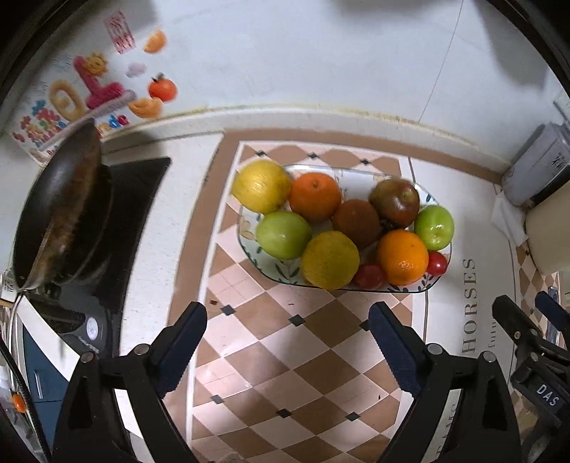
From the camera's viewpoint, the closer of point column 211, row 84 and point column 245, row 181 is point column 245, row 181.
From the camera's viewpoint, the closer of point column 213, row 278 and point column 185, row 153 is point column 213, row 278.
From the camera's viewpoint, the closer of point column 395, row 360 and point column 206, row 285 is point column 395, row 360.
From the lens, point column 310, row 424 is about 19cm away.
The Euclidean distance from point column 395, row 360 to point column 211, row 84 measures 40cm.
